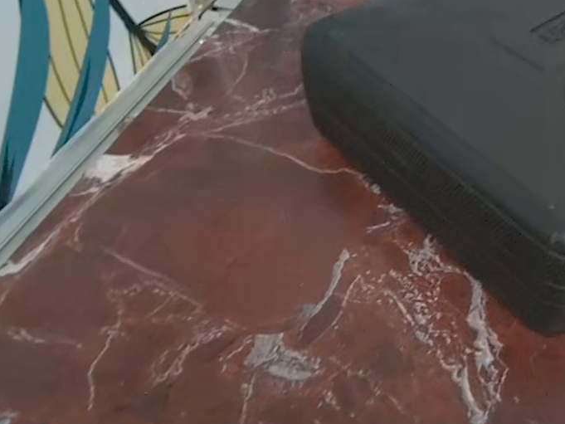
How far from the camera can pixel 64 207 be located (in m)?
0.330

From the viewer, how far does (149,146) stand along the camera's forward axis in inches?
13.89

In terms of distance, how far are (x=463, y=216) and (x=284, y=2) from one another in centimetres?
27.6

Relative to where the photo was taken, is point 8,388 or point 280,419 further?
point 8,388

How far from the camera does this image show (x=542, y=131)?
210mm

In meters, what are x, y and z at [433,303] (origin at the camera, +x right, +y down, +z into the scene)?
(0.068, 0.039, 0.246)

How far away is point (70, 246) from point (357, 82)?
0.512ft

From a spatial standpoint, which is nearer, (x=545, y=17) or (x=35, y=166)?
(x=545, y=17)

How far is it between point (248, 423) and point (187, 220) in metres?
0.111

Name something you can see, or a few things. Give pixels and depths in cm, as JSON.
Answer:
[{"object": "black moulded plastic carry case", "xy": [556, 105], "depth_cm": 21.8}]

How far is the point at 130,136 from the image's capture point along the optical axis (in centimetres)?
36.1

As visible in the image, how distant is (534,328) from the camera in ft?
0.714

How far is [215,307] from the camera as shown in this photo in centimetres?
27.1

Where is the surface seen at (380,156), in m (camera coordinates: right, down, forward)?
(0.047, -0.025, 0.266)

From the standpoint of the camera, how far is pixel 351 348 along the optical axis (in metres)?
0.241

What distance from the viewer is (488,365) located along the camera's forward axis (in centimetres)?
22.1

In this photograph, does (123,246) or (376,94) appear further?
(123,246)

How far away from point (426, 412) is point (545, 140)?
0.369 ft
